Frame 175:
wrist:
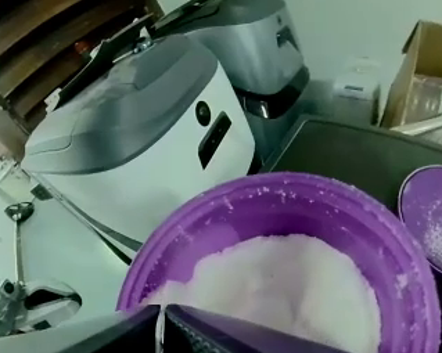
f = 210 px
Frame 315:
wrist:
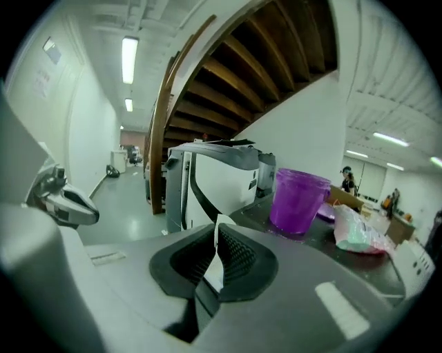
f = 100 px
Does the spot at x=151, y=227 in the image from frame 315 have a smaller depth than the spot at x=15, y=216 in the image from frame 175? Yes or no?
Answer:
Yes
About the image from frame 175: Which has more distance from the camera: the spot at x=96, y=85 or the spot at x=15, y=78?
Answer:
The spot at x=15, y=78
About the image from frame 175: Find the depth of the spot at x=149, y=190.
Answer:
0.370 meters
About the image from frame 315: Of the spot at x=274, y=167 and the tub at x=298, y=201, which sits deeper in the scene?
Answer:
The spot at x=274, y=167
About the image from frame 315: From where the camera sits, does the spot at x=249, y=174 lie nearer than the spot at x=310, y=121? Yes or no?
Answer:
Yes
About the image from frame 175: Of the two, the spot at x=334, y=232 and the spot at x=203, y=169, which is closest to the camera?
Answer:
The spot at x=334, y=232
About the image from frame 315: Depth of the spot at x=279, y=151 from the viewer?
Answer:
1.393 meters
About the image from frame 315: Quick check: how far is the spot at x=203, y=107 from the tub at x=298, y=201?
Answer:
1.468 meters
